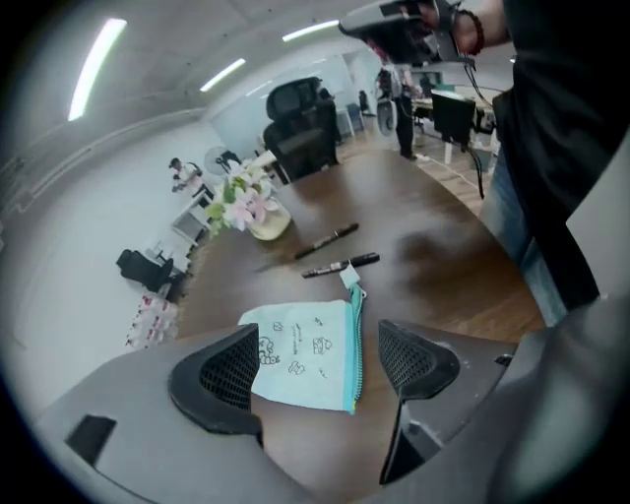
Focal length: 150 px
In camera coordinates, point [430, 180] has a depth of 30.2 centimetres.
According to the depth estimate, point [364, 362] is 15.9 centimetres from the camera.
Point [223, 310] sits 29.9 centimetres from the camera.
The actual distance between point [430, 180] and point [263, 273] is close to 46.6 centimetres.
